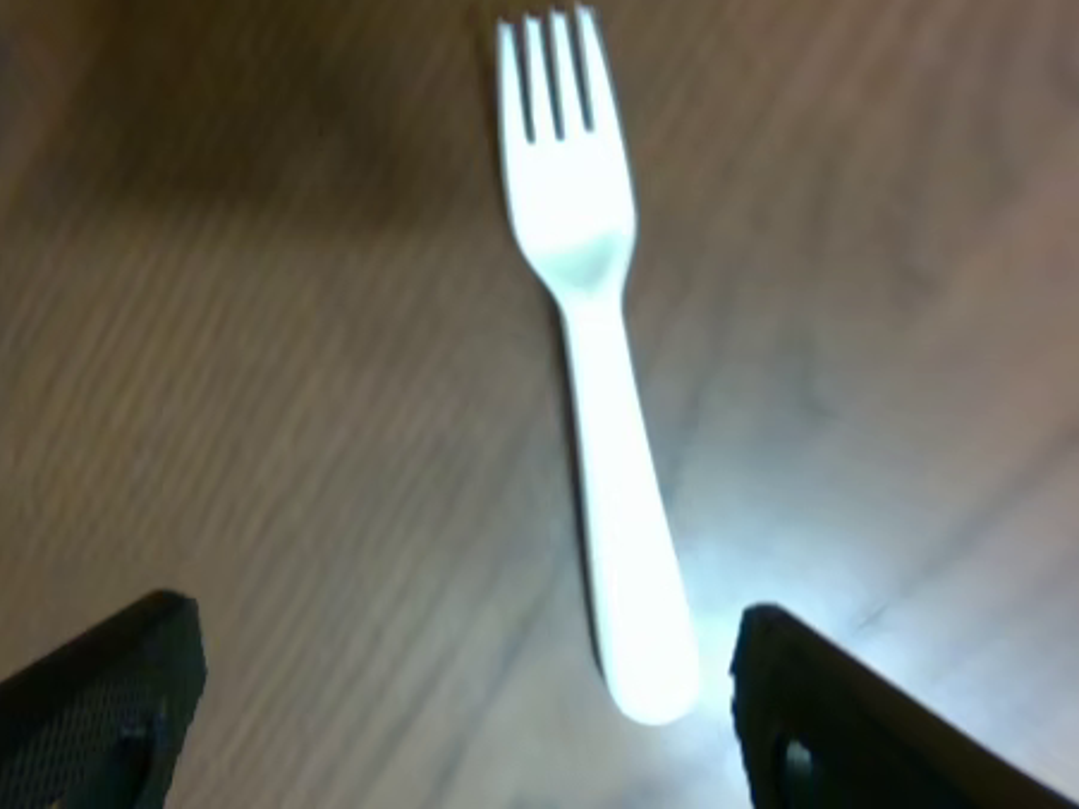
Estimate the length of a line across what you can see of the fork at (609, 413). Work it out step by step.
Real size ~ 16.2 cm
Opposite edges: (535, 18), (668, 721)
Size in pixels = sqrt((668 - 535)**2 + (721 - 18)**2) = 715 px
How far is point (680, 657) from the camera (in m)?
0.182
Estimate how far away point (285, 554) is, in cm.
18.5
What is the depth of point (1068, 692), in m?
0.189
